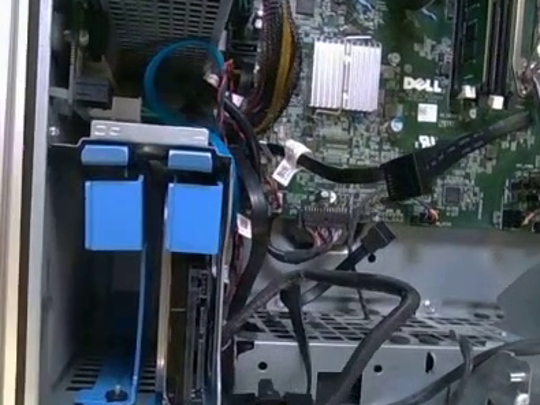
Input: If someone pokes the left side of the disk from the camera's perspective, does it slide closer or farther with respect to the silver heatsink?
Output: closer
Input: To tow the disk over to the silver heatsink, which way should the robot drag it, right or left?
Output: right
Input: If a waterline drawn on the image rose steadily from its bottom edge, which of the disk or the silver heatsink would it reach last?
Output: the silver heatsink
